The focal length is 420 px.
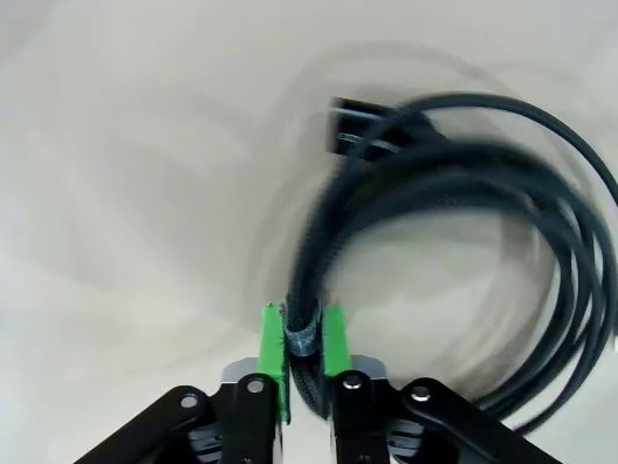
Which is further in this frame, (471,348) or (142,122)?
(471,348)

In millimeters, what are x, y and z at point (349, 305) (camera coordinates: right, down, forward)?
(15, 28, 159)

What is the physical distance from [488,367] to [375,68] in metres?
0.135

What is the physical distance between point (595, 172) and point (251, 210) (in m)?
0.133

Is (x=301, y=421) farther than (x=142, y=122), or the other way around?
(x=301, y=421)

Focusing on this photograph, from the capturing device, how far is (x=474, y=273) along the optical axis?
155 mm

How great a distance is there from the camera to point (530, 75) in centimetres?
12.7

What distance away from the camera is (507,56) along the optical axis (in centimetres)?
12.5

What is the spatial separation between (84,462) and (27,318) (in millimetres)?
122

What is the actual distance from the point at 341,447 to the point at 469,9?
0.132 meters

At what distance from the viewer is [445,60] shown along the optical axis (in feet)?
0.413

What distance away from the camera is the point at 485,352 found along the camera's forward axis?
16.9 cm

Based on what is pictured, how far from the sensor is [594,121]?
131mm

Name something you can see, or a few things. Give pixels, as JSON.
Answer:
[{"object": "coiled black USB cable", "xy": [482, 241]}]

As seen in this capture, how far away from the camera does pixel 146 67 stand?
5.01 inches

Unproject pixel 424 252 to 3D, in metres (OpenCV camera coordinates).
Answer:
(0.042, 0.008, 0.151)

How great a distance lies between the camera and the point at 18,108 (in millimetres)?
131

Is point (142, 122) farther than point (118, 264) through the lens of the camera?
No
